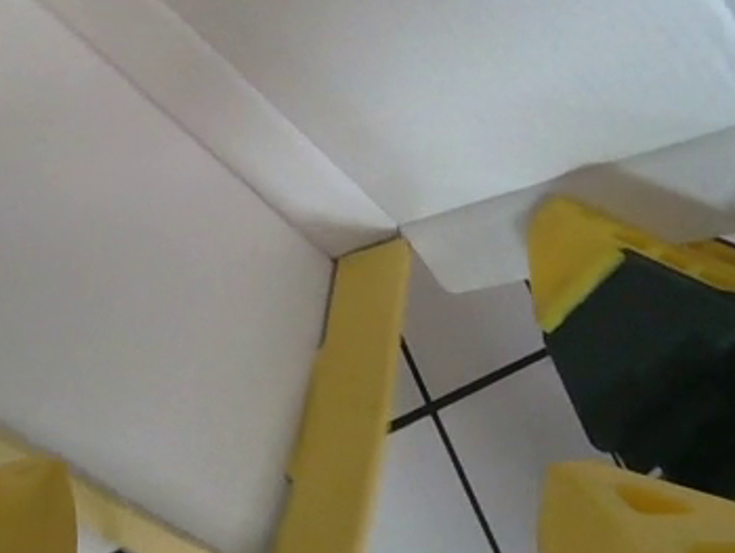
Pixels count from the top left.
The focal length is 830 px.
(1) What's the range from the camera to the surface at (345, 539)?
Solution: 23.2cm
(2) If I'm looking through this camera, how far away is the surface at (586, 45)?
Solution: 21.2cm
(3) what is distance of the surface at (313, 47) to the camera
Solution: 23.8cm
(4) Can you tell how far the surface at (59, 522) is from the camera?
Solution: 9.0cm
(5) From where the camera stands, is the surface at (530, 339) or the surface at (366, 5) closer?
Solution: The surface at (366, 5)
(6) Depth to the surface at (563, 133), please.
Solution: 23.6cm
